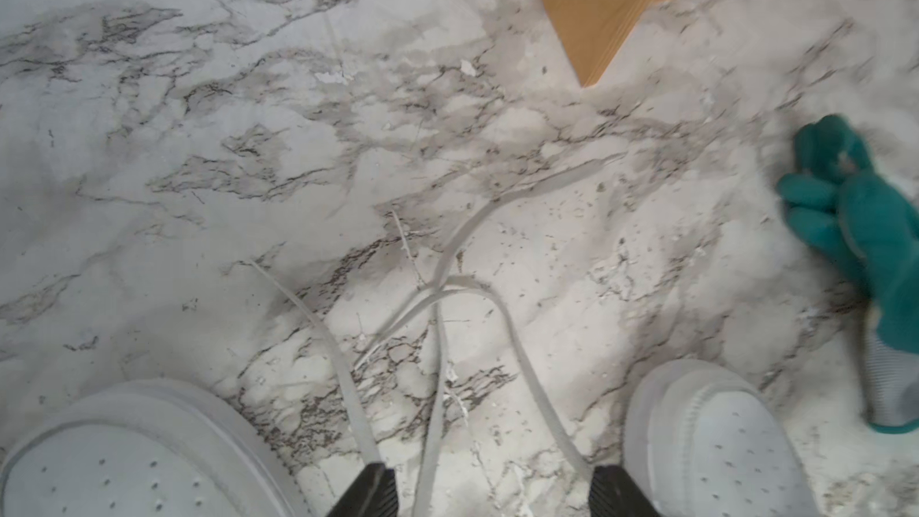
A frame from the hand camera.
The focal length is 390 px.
If a fog effect that thickens with distance were added to this image, which of the shoe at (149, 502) or the teal glove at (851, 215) would look more washed out?
the teal glove
In a swap of the shoe and the teal glove, is the teal glove's trip across the image toward the right or left?
left
If every pixel's x is replaced by image width minus x, does the teal glove then sit to the right or left of the shoe?
left
If the camera faces along -z, as in OpenGL, which would have the smaller z coordinate, the teal glove or the shoe?
the teal glove
